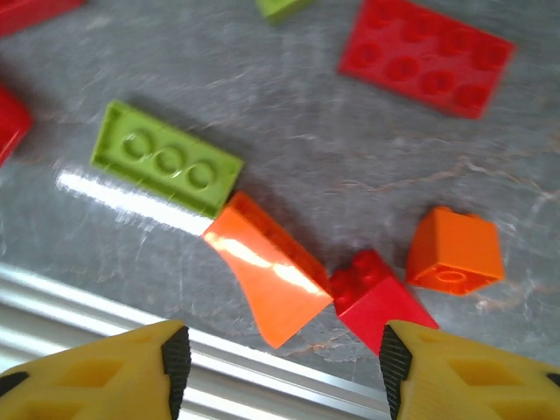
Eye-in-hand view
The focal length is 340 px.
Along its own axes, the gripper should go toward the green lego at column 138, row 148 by 0.067 metres to the left and 0.028 metres up.
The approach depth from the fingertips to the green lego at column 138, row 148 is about 0.085 metres.
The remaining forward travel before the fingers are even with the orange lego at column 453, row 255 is 0.058 metres.
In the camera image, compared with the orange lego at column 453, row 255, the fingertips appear lower.
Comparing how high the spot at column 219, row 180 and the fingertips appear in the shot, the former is higher.
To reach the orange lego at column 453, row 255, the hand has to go right.
